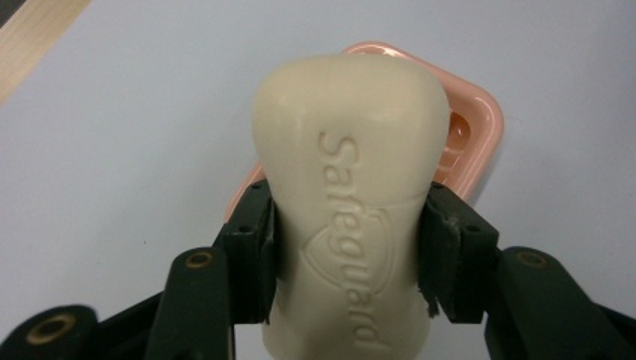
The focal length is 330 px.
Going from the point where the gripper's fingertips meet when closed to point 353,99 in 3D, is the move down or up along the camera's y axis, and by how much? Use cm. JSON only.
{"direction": "up", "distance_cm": 2.4}

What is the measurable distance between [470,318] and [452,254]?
15mm

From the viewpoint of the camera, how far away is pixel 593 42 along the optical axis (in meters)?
0.185

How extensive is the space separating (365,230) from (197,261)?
0.121ft

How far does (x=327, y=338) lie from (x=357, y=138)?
0.050 metres

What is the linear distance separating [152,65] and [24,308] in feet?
0.540

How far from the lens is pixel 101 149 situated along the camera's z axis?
0.680 ft

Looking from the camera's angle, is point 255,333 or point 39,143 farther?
point 39,143

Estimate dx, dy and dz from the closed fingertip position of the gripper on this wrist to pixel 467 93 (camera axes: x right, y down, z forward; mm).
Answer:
(58, -46, 33)

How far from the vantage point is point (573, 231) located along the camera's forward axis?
0.158m

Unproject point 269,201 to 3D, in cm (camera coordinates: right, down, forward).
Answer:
(-1.3, 0.6, 8.6)

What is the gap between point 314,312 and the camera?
0.081 metres

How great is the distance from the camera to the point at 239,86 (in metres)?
0.207

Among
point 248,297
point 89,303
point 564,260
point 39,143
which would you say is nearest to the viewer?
point 248,297

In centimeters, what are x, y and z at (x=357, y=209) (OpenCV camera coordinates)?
(0.9, 0.6, 7.3)

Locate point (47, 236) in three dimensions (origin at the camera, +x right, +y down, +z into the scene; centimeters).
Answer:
(-16.3, 3.4, 19.5)

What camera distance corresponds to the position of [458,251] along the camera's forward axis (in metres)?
0.069

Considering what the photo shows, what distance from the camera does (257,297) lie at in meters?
0.072

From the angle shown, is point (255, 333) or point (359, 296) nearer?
point (359, 296)

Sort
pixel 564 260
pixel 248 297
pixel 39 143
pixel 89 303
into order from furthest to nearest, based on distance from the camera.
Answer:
pixel 39 143 → pixel 89 303 → pixel 564 260 → pixel 248 297

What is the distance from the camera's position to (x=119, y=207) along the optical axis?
0.193 meters

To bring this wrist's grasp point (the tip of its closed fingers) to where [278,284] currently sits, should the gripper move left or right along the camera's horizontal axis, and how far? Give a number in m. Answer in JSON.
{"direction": "left", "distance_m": 0.020}

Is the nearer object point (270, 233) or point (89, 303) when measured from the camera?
point (270, 233)

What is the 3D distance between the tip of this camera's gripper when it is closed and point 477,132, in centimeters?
7.4

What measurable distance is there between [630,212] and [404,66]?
0.534 ft

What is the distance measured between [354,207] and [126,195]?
17.4 cm

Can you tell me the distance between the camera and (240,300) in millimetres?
72
